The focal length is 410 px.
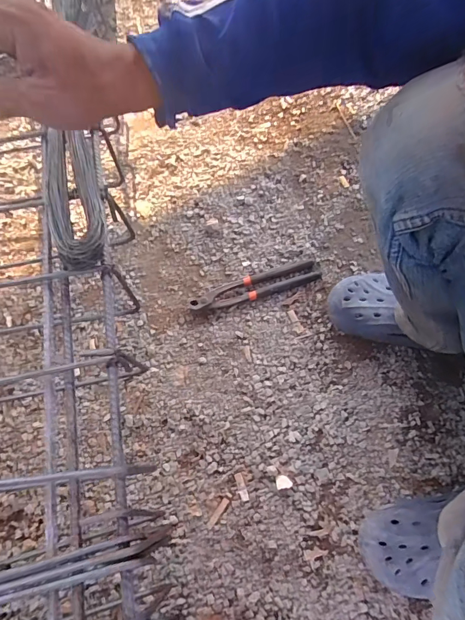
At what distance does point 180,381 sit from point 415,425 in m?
0.35

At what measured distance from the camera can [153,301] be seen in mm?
701

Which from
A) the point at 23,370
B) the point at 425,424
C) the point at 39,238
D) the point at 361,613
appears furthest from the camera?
the point at 39,238

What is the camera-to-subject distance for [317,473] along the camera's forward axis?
580mm

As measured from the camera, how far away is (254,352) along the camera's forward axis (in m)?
0.66

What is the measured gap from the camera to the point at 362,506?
561 millimetres

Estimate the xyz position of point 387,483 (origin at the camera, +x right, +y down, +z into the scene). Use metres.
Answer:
(0.215, 0.241, 0.570)

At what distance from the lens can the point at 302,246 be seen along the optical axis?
72.1cm

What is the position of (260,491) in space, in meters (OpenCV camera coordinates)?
(0.039, 0.255, 0.578)

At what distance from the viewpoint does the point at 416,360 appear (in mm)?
630

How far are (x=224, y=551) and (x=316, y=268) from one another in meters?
0.45

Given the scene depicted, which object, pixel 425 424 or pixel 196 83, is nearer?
pixel 196 83

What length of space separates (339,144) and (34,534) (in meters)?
0.83

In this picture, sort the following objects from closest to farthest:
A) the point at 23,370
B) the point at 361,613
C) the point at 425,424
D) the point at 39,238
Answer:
1. the point at 361,613
2. the point at 425,424
3. the point at 23,370
4. the point at 39,238

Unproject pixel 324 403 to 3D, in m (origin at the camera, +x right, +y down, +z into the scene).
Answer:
(0.137, 0.140, 0.615)

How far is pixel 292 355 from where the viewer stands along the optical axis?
64.7cm

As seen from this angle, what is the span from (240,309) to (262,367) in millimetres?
104

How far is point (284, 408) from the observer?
617 mm

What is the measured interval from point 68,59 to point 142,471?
0.52 meters

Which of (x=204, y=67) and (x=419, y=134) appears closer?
(x=419, y=134)

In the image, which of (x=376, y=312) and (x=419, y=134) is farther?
(x=376, y=312)

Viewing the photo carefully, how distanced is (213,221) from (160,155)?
0.19 metres

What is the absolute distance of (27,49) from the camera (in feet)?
0.82
